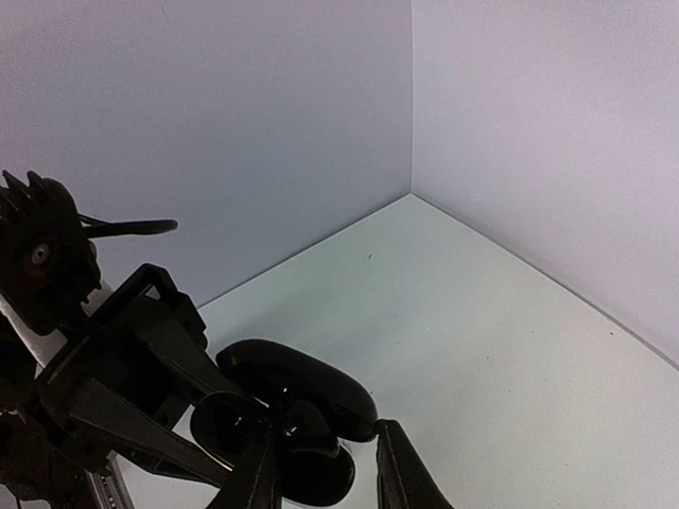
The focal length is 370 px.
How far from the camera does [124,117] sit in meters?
0.369

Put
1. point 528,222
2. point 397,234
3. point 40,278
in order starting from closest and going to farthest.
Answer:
1. point 40,278
2. point 528,222
3. point 397,234

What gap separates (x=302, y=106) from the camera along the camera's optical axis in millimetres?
519

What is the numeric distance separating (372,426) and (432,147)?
25.87 inches

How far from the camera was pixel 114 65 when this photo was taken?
0.328 meters

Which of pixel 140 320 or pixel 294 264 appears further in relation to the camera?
pixel 294 264

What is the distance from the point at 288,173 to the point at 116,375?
46.7 centimetres

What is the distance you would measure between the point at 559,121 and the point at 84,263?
56.3cm

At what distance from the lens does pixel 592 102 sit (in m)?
0.375

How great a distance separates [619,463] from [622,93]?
18.47 inches

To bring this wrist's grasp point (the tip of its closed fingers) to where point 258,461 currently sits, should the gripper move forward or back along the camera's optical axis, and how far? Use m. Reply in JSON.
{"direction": "back", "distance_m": 0.019}

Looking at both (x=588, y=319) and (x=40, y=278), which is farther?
(x=588, y=319)

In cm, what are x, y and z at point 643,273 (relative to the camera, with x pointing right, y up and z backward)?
(46.6, -2.7, -40.8)

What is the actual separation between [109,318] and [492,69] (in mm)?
581

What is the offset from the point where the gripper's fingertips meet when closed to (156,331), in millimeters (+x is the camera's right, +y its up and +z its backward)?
(-74, 20, -48)

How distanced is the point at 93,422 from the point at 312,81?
0.516 metres

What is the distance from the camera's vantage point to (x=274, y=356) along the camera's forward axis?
108mm

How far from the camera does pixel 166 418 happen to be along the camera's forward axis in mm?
160

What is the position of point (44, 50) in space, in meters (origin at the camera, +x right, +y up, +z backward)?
(-0.313, 0.222, -0.265)

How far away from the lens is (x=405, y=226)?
689 millimetres

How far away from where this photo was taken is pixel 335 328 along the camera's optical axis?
1.732 feet

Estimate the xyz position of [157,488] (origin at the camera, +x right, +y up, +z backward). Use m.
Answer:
(-0.218, -0.291, -0.355)

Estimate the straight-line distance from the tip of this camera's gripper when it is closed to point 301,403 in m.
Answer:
0.014

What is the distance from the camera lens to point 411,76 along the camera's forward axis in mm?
617

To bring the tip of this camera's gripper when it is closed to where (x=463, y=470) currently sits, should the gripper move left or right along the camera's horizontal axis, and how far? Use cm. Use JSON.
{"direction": "right", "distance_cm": 15.1}

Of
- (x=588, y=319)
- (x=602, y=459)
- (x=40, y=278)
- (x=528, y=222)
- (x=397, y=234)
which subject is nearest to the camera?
(x=40, y=278)
